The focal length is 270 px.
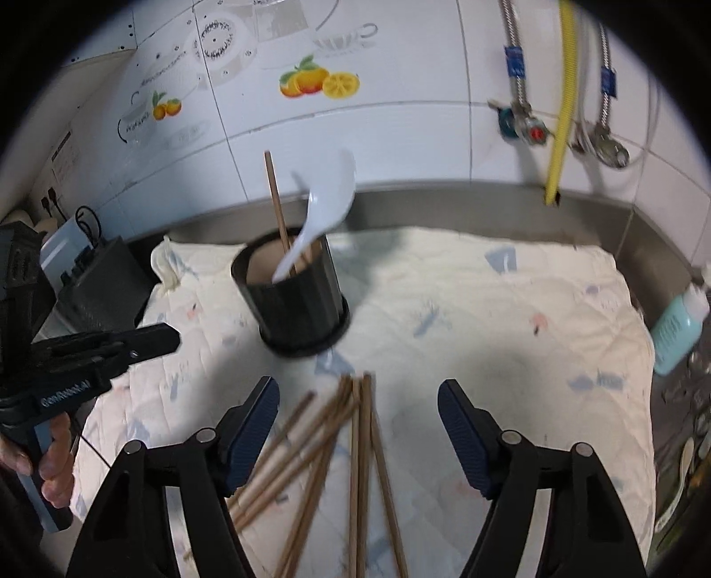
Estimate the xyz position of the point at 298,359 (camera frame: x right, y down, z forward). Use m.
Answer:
(-0.066, 0.058, 0.298)

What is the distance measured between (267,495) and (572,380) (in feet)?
1.059

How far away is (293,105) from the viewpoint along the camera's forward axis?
271 millimetres

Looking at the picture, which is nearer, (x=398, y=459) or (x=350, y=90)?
(x=398, y=459)

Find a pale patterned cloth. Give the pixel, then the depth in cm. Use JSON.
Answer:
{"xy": [489, 334], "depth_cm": 28.0}

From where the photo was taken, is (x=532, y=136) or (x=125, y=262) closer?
(x=532, y=136)

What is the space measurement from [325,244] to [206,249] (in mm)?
285

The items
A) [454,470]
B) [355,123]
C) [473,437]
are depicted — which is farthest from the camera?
[355,123]

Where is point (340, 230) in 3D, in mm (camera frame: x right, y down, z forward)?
(-23, -109, 374)

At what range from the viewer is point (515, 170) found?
0.293m

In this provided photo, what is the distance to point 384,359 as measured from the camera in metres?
0.283

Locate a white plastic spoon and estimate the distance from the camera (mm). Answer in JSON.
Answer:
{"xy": [329, 195], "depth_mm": 246}

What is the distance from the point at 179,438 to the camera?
0.240 metres

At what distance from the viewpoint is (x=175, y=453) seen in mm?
61

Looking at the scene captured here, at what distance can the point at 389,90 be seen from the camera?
0.250m

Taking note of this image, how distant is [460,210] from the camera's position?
0.330 m

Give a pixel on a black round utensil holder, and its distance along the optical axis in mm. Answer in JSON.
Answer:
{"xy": [295, 306], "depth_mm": 252}

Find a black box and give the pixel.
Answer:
(102, 279)

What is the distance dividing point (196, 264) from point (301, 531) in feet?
1.475

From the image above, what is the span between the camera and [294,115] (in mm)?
283

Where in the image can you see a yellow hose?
(562,111)

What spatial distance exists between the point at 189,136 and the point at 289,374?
0.381 m

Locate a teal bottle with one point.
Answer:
(677, 329)
